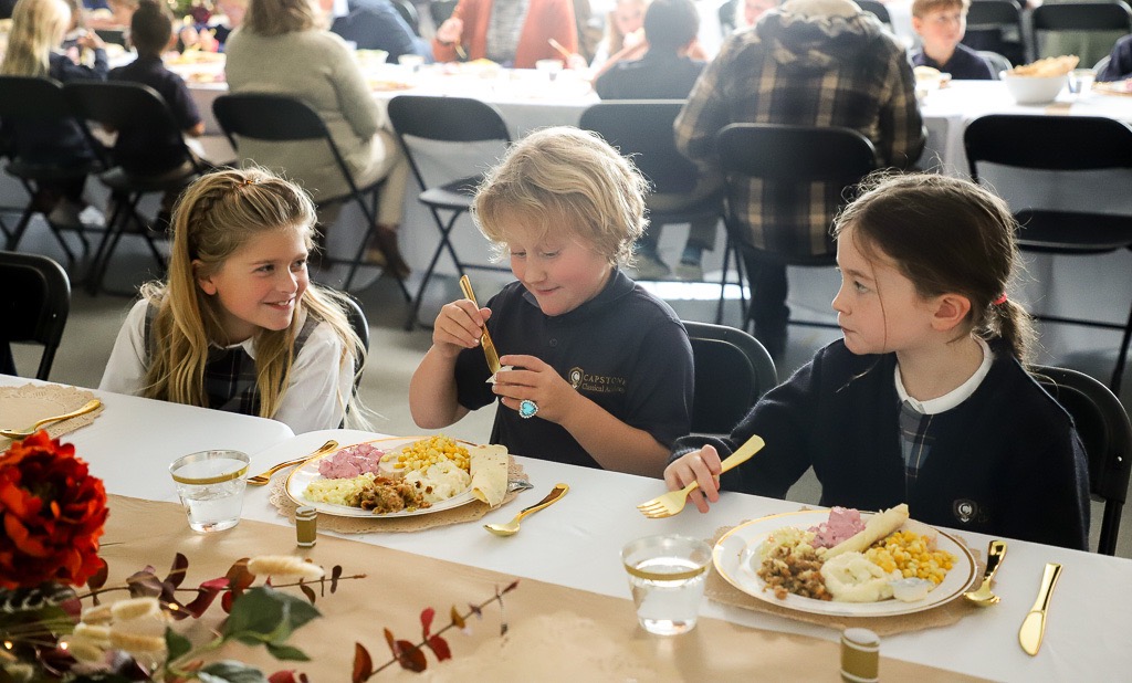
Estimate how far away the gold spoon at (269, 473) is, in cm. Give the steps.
Edge pixels: (248, 484), (337, 442)
True size across the line of sight ≈ 12.4 cm
Size in the image = √((337 - 248)² + (484 - 442)²) = 98 px
Focal length ≈ 1060 px
Distance = focal length · true size / size in the image = 1060 · 12.4 / 98 = 134.1 cm
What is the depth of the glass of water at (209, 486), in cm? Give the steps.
Edge pixels: (209, 450), (209, 533)
True size across the line of sight ≈ 9.0 cm
Size in the image = 533 - 450 = 83 px
Distance = focal length · true size / size in the image = 1060 · 9.0 / 83 = 114.9 cm
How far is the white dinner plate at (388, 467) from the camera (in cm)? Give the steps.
Edge pixels: (286, 485), (470, 473)
True size across the line of sight ≈ 21.0 cm
Size in the image = √((470 - 286)² + (485 - 473)²) = 184 px
Distance = focal length · true size / size in the image = 1060 · 21.0 / 184 = 121.0 cm
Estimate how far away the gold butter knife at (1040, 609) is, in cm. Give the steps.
Edge pixels: (1051, 562), (1025, 654)
True size across the line of sight ≈ 8.3 cm
Size in the image = √((1051 - 1025)² + (654 - 562)²) = 96 px
Distance = focal length · true size / size in the image = 1060 · 8.3 / 96 = 91.6 cm
